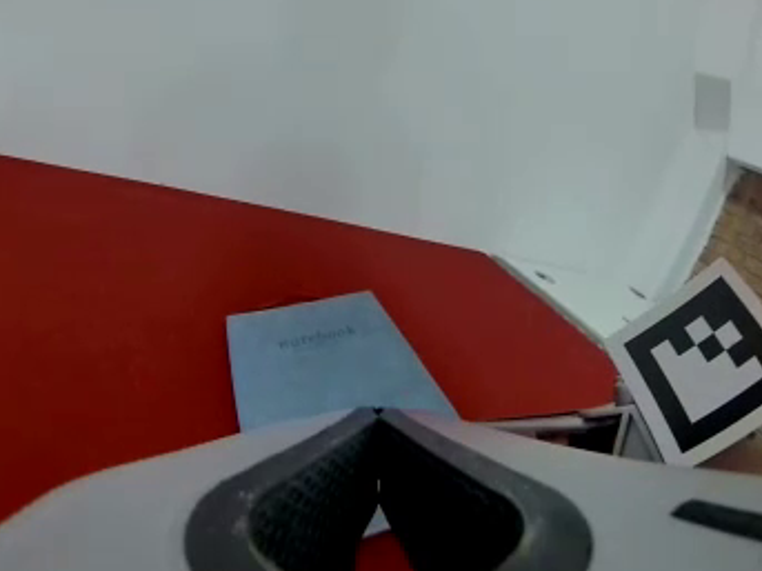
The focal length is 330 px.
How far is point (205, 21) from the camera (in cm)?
45.5
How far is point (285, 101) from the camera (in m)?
0.558
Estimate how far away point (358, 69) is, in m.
0.574
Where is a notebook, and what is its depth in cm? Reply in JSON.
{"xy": [323, 361], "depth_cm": 27.1}
